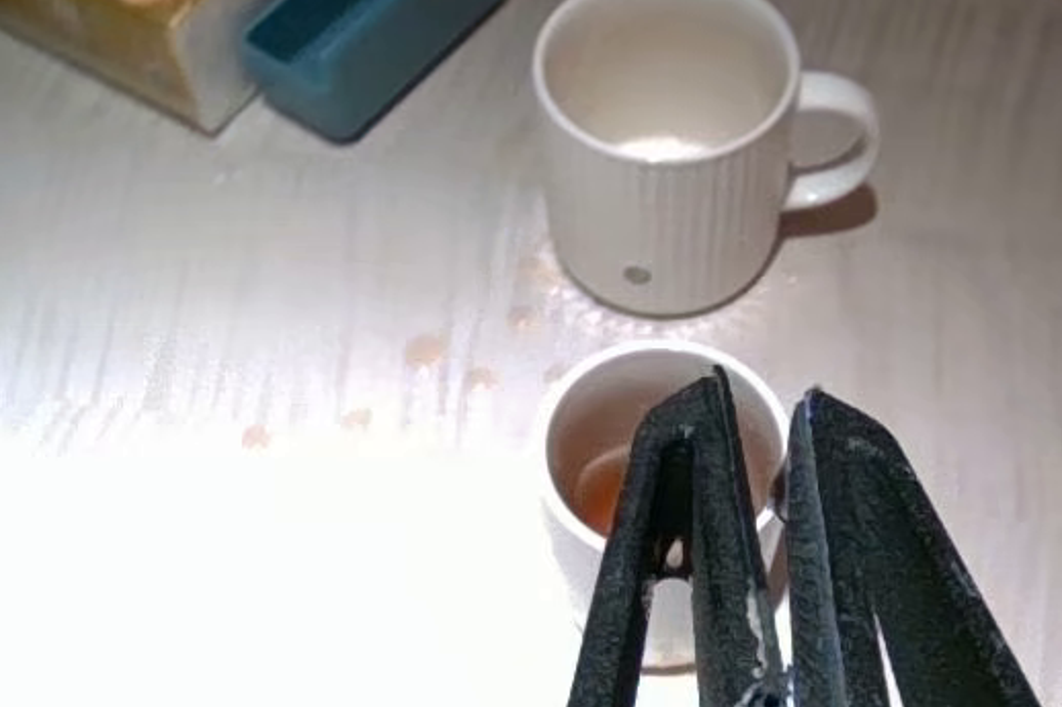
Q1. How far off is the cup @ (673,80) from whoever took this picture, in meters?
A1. Somewhere near 0.514m.

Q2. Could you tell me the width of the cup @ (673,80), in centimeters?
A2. Somewhere near 11.9cm.

